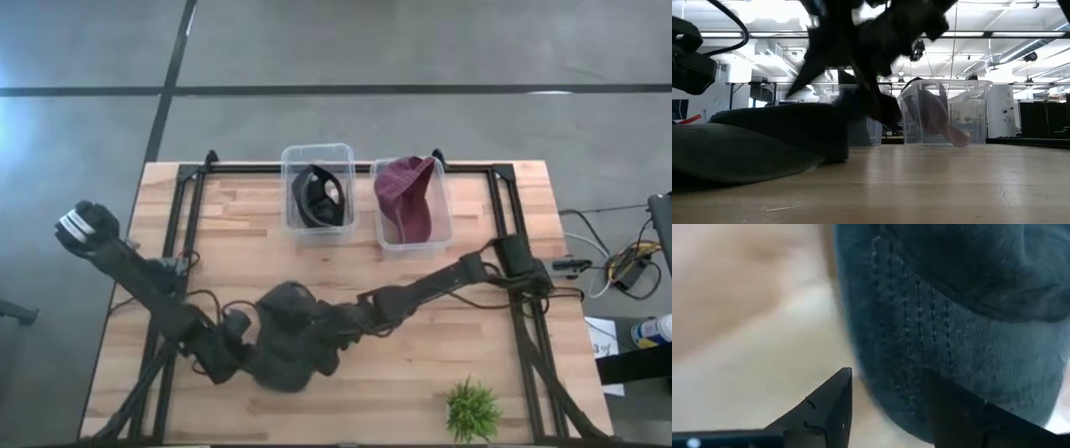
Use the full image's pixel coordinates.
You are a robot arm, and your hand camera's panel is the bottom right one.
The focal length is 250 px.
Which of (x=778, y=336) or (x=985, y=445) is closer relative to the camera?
(x=985, y=445)

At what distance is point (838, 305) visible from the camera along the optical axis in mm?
133

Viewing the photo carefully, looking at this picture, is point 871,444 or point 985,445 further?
point 871,444

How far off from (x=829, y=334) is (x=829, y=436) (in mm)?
76

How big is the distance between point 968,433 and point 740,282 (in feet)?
0.330

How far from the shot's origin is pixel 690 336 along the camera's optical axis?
9.5cm

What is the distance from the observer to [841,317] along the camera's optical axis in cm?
13.6

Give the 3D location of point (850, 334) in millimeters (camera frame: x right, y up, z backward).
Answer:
(-11, 1, -142)

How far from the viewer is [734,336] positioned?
4.10 inches

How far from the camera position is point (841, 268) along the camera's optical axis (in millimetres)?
128

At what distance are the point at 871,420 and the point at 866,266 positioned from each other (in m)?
0.101

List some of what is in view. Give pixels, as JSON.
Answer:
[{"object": "stitched brim", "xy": [927, 349]}]

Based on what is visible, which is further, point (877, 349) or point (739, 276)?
point (877, 349)

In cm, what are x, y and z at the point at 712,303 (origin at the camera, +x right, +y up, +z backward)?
(-6.4, 1.3, -9.9)

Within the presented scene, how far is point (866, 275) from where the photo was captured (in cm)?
13.3

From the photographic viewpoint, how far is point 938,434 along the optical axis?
8.8 centimetres

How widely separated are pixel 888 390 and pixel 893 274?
7.3cm

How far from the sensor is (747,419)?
11.7cm
